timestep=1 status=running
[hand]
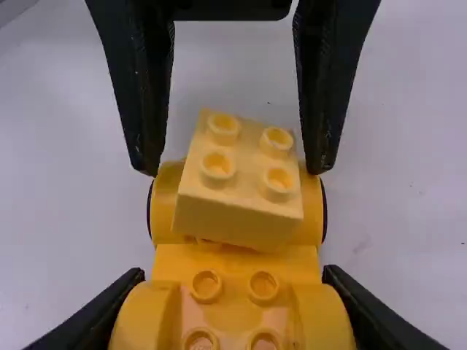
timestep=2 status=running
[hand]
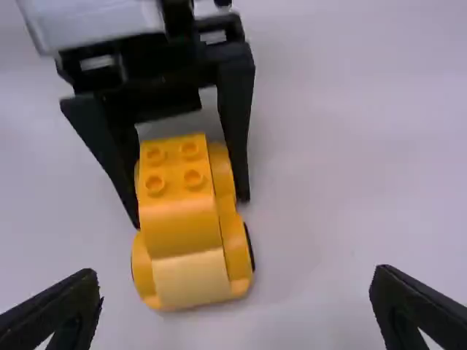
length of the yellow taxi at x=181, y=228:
0.08 metres
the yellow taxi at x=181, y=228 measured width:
0.05 metres
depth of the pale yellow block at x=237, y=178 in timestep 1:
0.08 metres
